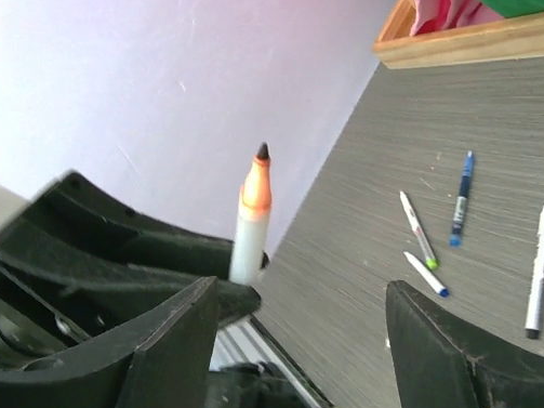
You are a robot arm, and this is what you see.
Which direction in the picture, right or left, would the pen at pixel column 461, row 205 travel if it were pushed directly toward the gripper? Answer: left
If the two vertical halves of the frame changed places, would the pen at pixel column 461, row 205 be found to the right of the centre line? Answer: no
